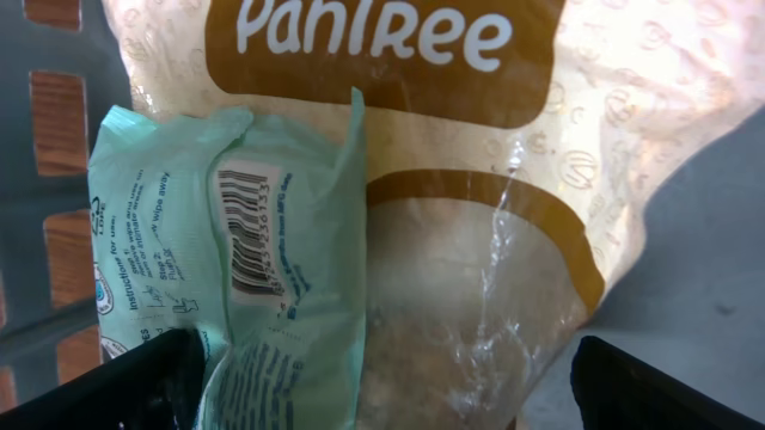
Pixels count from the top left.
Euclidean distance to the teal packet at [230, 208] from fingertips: 2.1 inches.
